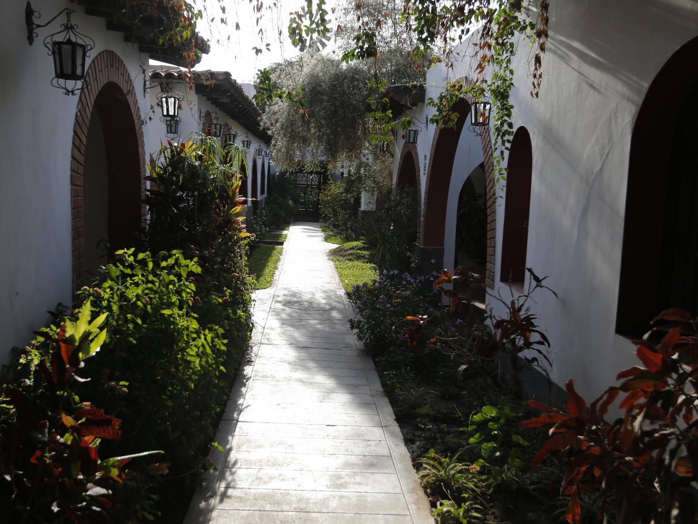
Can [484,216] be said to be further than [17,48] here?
Yes

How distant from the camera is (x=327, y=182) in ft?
105

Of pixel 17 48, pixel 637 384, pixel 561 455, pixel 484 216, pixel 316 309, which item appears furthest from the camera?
pixel 484 216

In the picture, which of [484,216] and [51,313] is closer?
[51,313]

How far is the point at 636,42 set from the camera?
3543 millimetres

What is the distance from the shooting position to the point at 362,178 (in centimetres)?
1759

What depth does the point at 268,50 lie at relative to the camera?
4.93 m

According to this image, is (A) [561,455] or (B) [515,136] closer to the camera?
(A) [561,455]

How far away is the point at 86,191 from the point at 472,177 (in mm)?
9821

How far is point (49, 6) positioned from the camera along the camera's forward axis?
13.7 ft

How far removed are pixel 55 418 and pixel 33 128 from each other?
7.12 ft

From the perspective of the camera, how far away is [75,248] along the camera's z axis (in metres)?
4.88

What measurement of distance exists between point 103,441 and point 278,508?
98 centimetres

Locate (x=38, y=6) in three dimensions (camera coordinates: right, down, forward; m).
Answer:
(-1.81, -1.49, 4.01)

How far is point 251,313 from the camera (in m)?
6.97

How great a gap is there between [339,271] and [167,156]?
6.82 meters

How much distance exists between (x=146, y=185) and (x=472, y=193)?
8508mm

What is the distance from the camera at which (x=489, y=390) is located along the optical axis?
16.8ft

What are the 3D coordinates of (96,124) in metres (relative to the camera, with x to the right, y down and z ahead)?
(-2.45, -1.33, 6.64)

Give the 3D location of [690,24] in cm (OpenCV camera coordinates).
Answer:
(151, -105, 305)

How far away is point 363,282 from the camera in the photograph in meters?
11.2

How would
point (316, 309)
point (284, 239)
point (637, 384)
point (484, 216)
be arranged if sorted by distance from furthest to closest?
point (284, 239) → point (484, 216) → point (316, 309) → point (637, 384)

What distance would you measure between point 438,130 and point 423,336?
4233 mm
